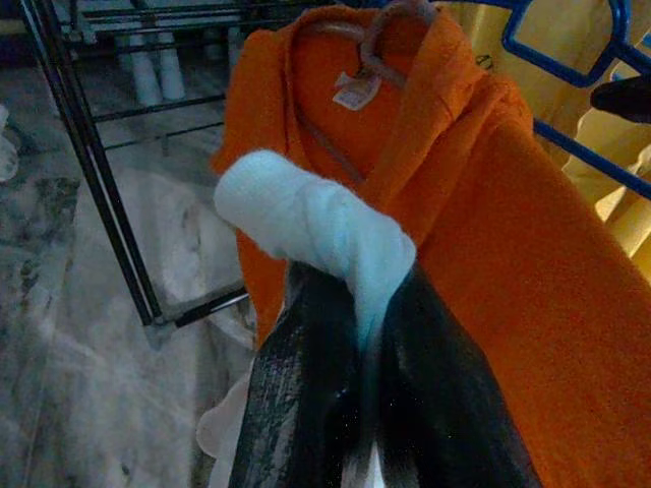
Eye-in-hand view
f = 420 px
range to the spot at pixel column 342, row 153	22 centimeters
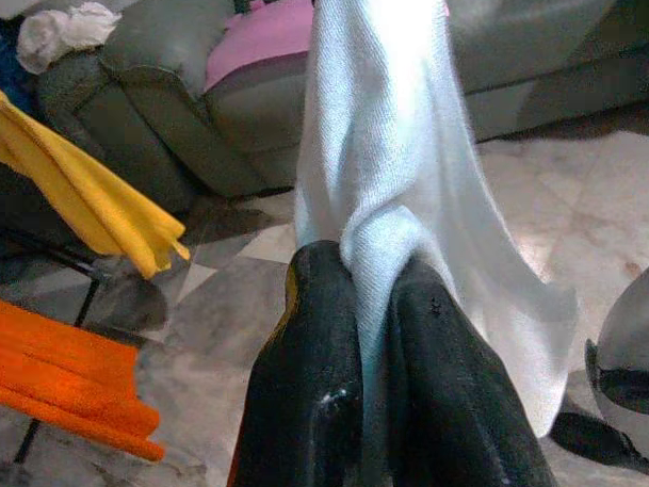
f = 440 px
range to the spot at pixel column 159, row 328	114 centimeters
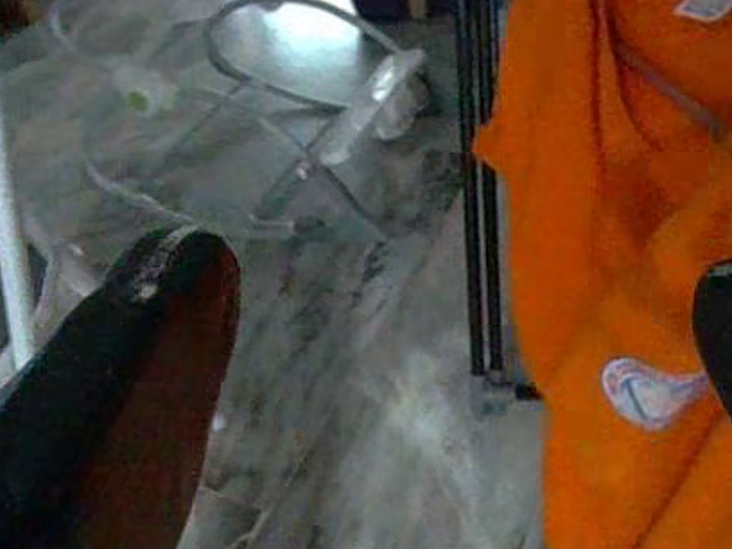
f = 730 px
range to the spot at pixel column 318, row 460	92 centimeters
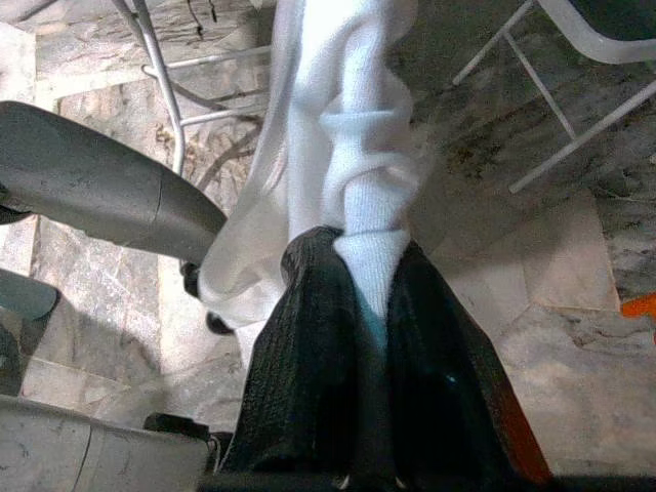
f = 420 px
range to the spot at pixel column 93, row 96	124 centimeters
